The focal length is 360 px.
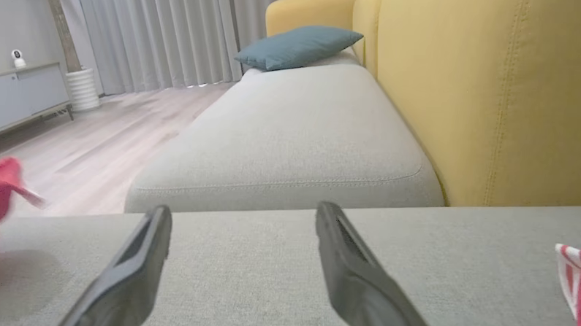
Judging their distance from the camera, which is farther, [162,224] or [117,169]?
[117,169]

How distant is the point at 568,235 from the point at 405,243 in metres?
0.142

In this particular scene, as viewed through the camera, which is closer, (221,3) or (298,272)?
(298,272)

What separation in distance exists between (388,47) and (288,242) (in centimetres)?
103.7

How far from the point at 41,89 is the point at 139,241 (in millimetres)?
3158

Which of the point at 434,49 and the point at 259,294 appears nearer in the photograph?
the point at 259,294

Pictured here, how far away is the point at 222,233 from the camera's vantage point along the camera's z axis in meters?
0.381

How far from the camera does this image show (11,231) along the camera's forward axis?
43.3 centimetres

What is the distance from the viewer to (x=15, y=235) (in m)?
0.417

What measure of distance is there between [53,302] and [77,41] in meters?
3.955

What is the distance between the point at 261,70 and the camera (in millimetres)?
1744

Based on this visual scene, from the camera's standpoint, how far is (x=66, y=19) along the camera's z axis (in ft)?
10.744

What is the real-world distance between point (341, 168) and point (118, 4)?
153.32 inches

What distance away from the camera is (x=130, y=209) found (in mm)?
627

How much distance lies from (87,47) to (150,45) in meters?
0.677

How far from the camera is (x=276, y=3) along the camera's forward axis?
2.840 m

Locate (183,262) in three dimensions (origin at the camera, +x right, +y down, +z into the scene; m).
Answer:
(-0.101, 0.095, 0.328)

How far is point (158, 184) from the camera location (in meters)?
0.623

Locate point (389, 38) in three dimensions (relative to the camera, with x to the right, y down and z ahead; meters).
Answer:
(0.302, -0.389, 1.205)

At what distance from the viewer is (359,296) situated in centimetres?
8.0

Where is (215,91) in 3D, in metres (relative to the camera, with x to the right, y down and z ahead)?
(-0.710, -0.671, 3.363)

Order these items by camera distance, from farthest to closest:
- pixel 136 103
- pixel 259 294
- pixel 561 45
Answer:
pixel 136 103 > pixel 561 45 > pixel 259 294

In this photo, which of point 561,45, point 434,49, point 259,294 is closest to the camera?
point 259,294
